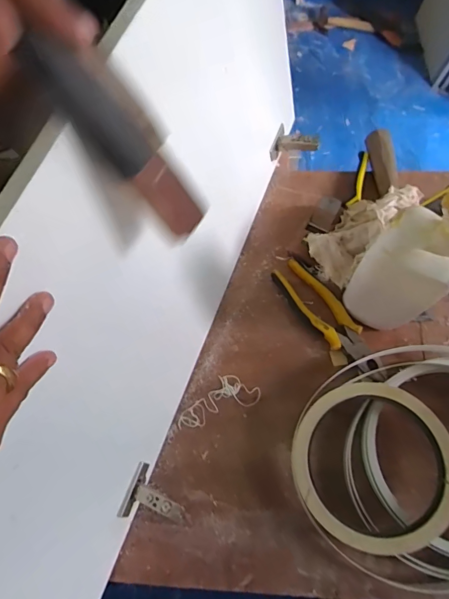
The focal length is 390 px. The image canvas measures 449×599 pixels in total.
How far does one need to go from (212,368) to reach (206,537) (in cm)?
21.1

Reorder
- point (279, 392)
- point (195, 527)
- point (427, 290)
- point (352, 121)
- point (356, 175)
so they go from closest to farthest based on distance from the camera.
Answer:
point (427, 290) → point (195, 527) → point (279, 392) → point (356, 175) → point (352, 121)

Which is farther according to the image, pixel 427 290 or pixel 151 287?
pixel 151 287

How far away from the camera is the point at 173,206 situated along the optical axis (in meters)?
0.322

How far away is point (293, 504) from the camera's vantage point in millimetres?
484

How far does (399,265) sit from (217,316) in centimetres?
26.4

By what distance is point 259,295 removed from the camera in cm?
59.4

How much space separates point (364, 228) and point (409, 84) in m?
1.624

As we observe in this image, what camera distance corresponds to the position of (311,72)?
188.3 centimetres

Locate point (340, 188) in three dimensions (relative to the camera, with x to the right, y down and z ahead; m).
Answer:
(0.189, -0.179, 0.650)

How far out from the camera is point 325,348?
1.813 feet

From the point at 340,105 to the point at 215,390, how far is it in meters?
1.677

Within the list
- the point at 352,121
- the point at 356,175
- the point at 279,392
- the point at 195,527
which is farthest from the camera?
the point at 352,121

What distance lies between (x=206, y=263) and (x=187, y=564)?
38.6 cm

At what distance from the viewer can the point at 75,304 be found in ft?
1.755

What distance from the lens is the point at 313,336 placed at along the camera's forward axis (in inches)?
22.19

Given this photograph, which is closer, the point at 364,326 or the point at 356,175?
the point at 364,326

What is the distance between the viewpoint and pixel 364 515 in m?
0.458

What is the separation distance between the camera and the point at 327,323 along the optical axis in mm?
560

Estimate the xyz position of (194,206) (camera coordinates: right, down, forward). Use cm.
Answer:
(-2.5, -7.6, 32.7)

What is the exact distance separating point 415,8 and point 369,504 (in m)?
2.204

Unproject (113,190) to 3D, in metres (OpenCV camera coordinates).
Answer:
(-0.086, -0.085, 0.308)

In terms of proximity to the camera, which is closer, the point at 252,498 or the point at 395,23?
the point at 252,498
